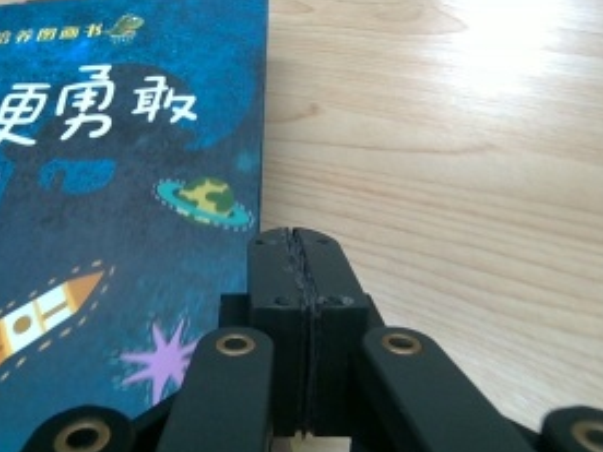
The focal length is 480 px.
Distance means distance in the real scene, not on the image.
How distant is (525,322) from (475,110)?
8.3 cm

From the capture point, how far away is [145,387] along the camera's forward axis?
9.5cm

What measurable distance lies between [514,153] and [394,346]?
0.417 feet

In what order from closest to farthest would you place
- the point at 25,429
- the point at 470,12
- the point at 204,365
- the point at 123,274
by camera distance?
1. the point at 204,365
2. the point at 25,429
3. the point at 123,274
4. the point at 470,12

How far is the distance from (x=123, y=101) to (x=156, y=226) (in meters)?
0.061

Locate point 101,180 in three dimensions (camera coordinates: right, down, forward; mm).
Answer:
(-62, -14, 141)

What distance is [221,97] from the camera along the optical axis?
0.160m

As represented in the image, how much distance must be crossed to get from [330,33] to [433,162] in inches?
3.13

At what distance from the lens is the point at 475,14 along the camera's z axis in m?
0.214

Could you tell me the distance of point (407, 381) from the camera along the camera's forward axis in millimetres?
64

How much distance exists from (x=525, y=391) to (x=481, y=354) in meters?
0.014

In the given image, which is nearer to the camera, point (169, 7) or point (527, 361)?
point (527, 361)

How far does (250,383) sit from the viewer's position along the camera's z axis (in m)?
0.060

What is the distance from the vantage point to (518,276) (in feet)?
0.498

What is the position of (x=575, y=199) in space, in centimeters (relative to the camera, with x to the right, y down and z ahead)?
(8.9, -0.8, 16.5)

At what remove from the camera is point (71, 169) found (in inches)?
5.76

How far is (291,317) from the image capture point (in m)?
0.075

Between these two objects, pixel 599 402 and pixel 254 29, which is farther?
pixel 254 29

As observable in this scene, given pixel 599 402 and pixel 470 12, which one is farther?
pixel 470 12

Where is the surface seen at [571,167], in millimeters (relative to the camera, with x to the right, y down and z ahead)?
(91, -20, 172)

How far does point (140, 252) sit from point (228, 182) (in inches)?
1.24

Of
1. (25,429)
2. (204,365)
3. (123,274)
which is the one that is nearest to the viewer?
(204,365)

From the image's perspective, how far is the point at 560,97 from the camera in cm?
18.8
